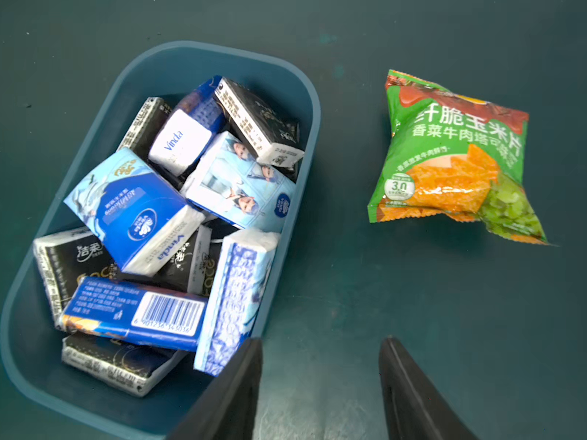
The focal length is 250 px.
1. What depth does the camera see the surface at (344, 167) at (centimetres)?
roughly 24.0 cm
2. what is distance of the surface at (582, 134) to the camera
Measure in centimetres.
roughly 22.2 cm
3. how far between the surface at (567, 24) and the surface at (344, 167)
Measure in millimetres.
roughly 304 mm
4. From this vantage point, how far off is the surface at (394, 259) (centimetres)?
roughly 21.3 cm
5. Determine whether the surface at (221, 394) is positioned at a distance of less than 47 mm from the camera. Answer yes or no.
no
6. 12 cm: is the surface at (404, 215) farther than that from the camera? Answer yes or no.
yes
